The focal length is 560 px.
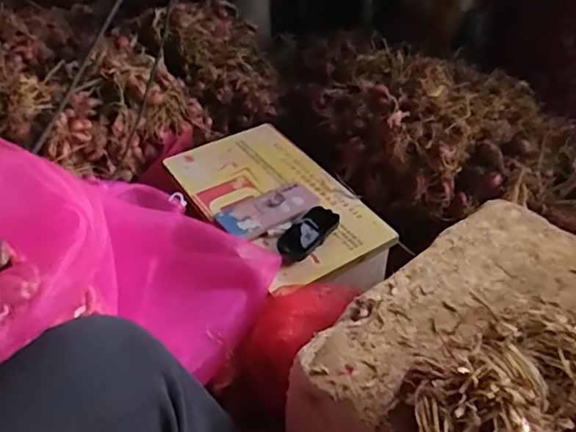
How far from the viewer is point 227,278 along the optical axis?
2.718 ft

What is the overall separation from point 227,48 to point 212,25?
6.5 centimetres

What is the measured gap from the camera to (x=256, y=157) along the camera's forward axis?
1042mm

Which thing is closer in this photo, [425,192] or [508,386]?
[508,386]

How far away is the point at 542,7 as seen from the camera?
53.93 inches

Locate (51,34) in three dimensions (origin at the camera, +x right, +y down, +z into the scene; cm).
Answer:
(-61.8, -47.4, 146.7)

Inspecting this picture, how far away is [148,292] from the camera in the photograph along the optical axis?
82.9cm

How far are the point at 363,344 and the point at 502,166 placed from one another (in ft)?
1.855

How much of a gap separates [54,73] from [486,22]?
108.5 cm

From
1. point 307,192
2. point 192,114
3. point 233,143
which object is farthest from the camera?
point 192,114

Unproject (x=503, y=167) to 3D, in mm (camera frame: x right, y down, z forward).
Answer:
(387, -88, 1009)

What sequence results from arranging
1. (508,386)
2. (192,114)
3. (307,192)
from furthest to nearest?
(192,114) → (307,192) → (508,386)

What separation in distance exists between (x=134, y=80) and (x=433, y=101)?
56.7cm

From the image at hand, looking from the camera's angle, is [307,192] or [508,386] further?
[307,192]

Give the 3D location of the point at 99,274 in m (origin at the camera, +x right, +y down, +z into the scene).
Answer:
(-0.168, 0.052, 0.500)

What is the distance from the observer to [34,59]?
4.466 feet

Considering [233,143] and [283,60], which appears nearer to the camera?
[233,143]

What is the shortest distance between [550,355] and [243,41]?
46.05 inches

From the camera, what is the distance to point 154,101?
44.06 inches

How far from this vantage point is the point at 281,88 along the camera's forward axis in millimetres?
1366

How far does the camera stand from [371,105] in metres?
1.097

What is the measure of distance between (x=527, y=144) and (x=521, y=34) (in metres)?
0.465

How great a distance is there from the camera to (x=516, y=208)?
29.55 inches
